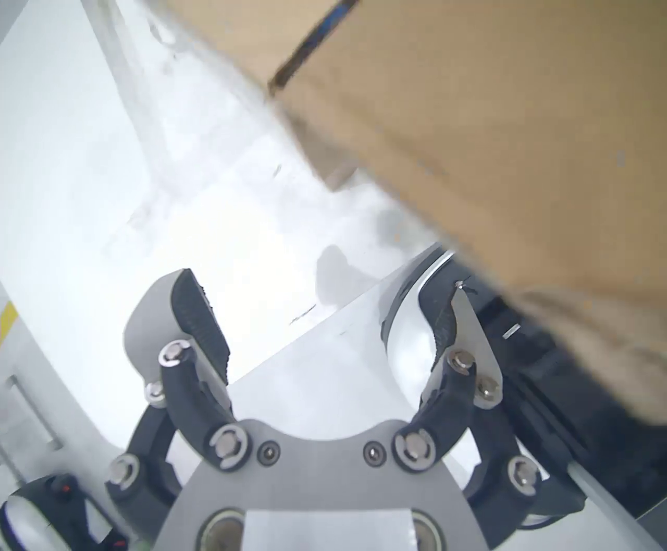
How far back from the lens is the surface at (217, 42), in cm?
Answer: About 7.9 cm
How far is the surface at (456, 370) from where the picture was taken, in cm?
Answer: About 8.1 cm
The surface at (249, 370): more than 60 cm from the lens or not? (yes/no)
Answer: No
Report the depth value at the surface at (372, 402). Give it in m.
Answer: About 0.268 m
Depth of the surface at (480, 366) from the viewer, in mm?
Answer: About 86 mm
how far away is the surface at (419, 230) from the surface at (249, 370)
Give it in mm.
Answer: About 235 mm
